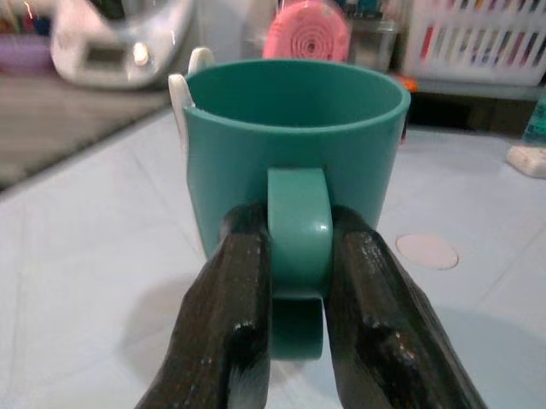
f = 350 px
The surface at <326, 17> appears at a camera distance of 51.8 centimetres.
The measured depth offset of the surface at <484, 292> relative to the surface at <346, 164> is 14.1 centimetres.
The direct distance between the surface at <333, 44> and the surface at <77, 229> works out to 44.4 centimetres.
